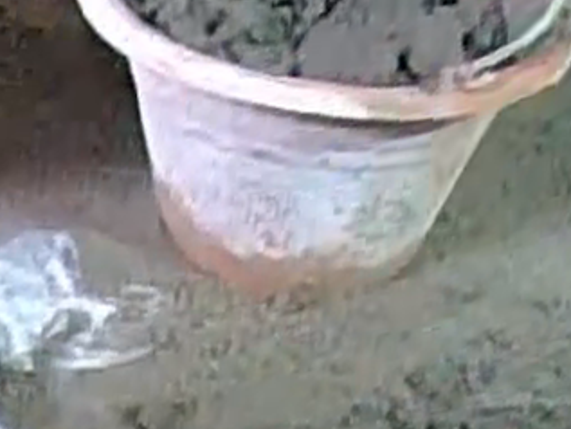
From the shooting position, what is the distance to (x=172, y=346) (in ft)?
2.481

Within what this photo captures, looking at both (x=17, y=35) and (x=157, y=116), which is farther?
(x=17, y=35)

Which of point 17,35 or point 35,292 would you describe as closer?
point 35,292

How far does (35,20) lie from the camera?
909mm

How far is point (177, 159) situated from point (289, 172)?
0.061 meters

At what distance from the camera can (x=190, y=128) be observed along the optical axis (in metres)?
0.716

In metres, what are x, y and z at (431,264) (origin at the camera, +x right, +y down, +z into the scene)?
(0.084, 0.028, 0.831)

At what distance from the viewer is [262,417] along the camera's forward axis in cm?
72.4

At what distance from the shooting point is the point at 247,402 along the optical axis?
73.1 cm

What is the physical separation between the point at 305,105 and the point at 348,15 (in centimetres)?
14.6

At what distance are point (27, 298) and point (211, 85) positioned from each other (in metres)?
0.159

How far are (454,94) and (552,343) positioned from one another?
18.4 cm

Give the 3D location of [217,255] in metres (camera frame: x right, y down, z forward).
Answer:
(-0.037, 0.022, 0.784)

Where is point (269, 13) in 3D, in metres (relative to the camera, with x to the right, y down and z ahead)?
(-0.009, -0.109, 0.781)

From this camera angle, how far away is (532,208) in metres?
0.885

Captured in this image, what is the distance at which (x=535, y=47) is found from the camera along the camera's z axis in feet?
2.322

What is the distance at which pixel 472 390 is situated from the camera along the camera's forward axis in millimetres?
761

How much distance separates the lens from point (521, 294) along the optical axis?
827 millimetres

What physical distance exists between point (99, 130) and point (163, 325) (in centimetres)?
17.1

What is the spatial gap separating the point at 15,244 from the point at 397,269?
209 mm
